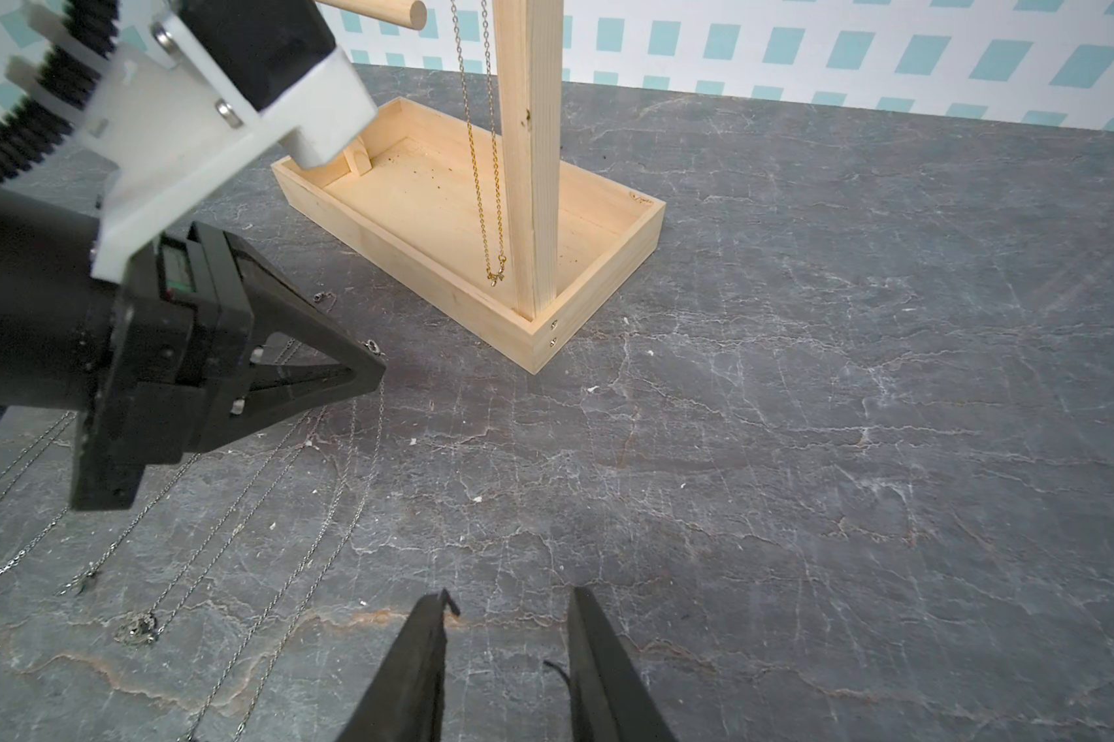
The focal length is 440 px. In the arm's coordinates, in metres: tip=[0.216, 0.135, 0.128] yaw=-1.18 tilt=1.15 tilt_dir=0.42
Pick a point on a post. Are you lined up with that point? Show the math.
Post: pixel (529, 168)
Going straight down, the gripper lands at: (528, 697)
Gap right in the image ≈ 0.010 m
Gap up in the image ≈ 0.180 m
Image right, in the arm's axes = (cos(yaw), sin(yaw)) = (cos(-1.18), sin(-1.18)) = (0.381, -0.925)
Image up, in the arm's axes = (-sin(yaw), cos(yaw)) = (0.925, 0.381)
Move = gap right × image right + gap up × image up = 0.010 × (0.381, -0.925) + 0.180 × (0.925, 0.381) = (0.170, 0.059) m
Target = tip + move = (0.216, 0.135) + (0.170, 0.059) = (0.386, 0.194) m
Distance to move = √(0.170² + 0.059²) = 0.180 m
Lined up (within 0.02 m)? 0.180 ≥ 0.02, so no
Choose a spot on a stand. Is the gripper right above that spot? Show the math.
Stand: pixel (429, 198)
Going straight down, the gripper lands at: (528, 697)
Gap right in the image ≈ -0.080 m
Gap up in the image ≈ 0.356 m
Image right, in the arm's axes = (cos(yaw), sin(yaw)) = (cos(-1.18), sin(-1.18)) = (0.381, -0.925)
Image up, in the arm's axes = (-sin(yaw), cos(yaw)) = (0.925, 0.381)
Move = gap right × image right + gap up × image up = -0.080 × (0.381, -0.925) + 0.356 × (0.925, 0.381) = (0.299, 0.210) m
Target = tip + move = (0.216, 0.135) + (0.299, 0.210) = (0.515, 0.345) m
Distance to move = √(0.299² + 0.210²) = 0.365 m
Lined up (within 0.02 m)? 0.365 ≥ 0.02, so no
